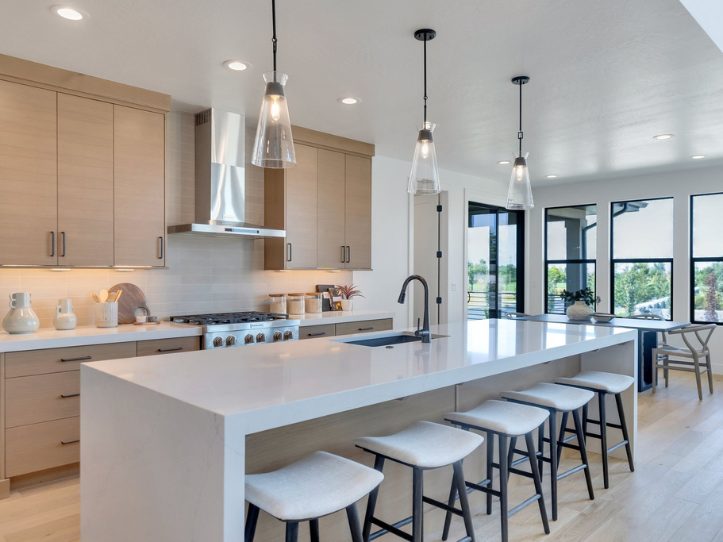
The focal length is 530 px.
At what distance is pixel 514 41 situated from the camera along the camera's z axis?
9.44 ft

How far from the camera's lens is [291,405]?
1.44 meters

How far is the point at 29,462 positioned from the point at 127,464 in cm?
184

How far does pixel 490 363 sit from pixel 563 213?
6.36 meters

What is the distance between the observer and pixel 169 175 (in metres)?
4.17

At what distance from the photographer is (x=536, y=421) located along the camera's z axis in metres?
2.34

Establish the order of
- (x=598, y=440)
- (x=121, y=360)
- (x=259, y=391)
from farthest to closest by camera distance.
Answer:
(x=598, y=440)
(x=121, y=360)
(x=259, y=391)

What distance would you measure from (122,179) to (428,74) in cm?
216

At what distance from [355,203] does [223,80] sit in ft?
6.61

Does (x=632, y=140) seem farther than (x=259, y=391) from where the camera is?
Yes

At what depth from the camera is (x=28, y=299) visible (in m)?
3.27

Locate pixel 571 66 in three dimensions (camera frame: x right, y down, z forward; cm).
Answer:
(128, -124, 322)

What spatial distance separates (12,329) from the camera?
3166 millimetres

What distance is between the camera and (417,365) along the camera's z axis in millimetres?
2016

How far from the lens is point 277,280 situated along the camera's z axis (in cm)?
491

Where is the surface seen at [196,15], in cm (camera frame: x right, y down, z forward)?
(-80, -124, 259)

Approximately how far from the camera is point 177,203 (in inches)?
166

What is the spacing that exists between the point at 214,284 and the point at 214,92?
1560 millimetres

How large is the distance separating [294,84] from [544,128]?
2.31 m

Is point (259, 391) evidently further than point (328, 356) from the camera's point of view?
No

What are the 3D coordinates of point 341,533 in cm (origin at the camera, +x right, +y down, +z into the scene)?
(-8, 107, 217)

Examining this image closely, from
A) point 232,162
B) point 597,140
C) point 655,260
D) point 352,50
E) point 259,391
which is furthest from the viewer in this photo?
point 655,260

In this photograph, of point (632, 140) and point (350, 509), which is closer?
point (350, 509)
